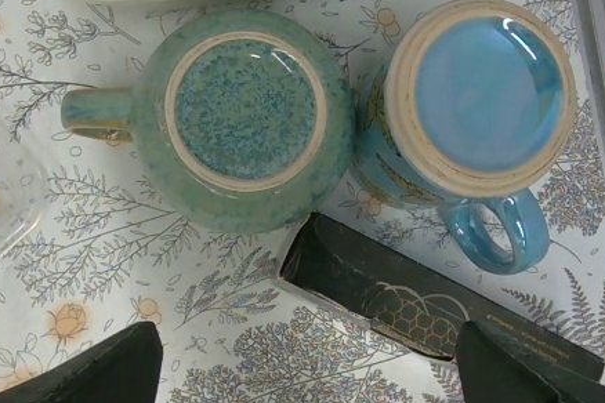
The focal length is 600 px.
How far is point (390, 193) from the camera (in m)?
0.315
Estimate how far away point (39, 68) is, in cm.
33.3
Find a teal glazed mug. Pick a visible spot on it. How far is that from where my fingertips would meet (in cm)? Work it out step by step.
Where the fingertips would meet: at (307, 334), depth ≈ 14.9 cm
Teal glazed mug: at (470, 95), depth ≈ 24.7 cm
Forward = object depth - fingertip depth = 24.7 - 14.9 = 9.8 cm
Right of the fingertips ≈ 6.7 cm
Down from the fingertips ≈ -8.7 cm
Total distance = √(forward² + right² + down²) = √(9.8² + 6.7² + (-8.7)²) = 14.7 cm
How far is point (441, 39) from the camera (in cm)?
24.3
